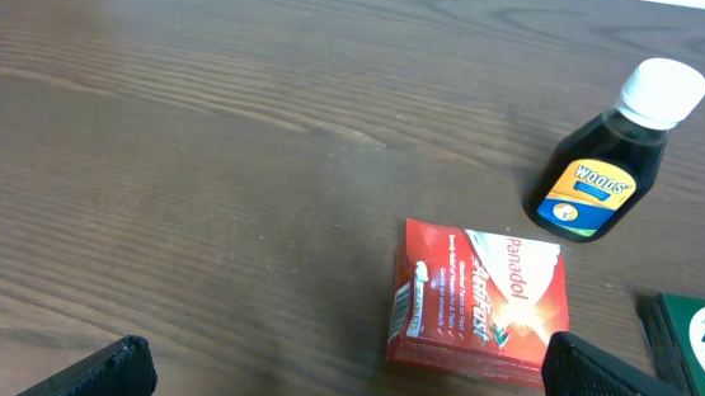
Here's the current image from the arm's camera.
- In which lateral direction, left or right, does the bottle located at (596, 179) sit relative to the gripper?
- right
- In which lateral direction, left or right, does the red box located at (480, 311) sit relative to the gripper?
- right
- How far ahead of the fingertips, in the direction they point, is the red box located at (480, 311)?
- 3.3 inches
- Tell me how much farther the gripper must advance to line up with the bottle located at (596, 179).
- 5.4 inches
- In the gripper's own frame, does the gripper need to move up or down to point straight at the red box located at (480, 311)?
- down
